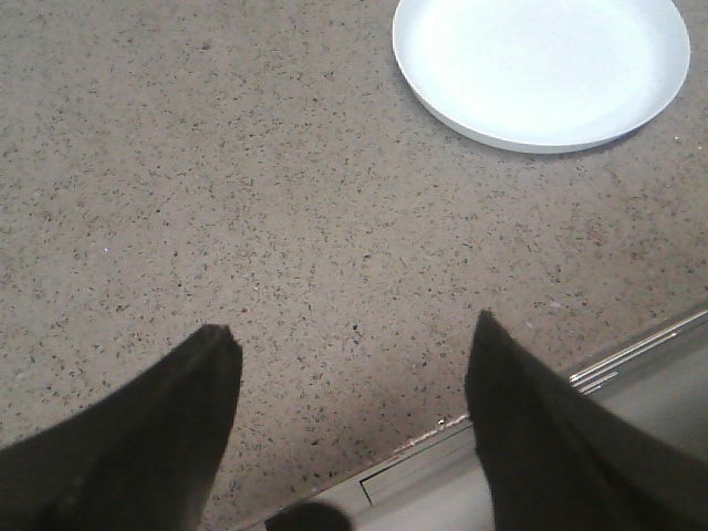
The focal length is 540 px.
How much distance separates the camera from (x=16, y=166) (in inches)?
13.54

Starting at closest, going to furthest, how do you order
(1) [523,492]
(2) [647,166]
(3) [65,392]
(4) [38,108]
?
(1) [523,492]
(3) [65,392]
(2) [647,166]
(4) [38,108]

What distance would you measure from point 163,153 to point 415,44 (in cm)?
17.9

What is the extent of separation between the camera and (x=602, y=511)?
6.9 centimetres

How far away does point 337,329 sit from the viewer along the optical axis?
0.281 meters

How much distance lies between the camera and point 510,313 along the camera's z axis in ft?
0.917

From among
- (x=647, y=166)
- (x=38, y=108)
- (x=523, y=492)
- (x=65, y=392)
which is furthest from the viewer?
(x=38, y=108)

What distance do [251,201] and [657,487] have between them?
0.279 m

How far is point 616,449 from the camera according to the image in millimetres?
73

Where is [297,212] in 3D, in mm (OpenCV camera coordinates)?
(-34, -16, 315)

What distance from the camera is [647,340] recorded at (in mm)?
270

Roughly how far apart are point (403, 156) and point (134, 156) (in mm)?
168

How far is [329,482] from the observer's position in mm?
247

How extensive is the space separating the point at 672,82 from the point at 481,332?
0.288m

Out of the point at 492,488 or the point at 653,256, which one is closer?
the point at 492,488

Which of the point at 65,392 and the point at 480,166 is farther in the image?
the point at 480,166

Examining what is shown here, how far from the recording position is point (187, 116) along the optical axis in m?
0.355

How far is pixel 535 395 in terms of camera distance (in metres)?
0.089

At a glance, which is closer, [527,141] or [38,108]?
[527,141]

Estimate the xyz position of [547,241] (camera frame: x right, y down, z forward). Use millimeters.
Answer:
(105, 0, 297)

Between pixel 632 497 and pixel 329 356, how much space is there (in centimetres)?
21.6

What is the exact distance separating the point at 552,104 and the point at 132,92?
27.5 cm

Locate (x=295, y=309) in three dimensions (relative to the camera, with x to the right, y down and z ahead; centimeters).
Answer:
(-3.1, 3.6, 28.7)
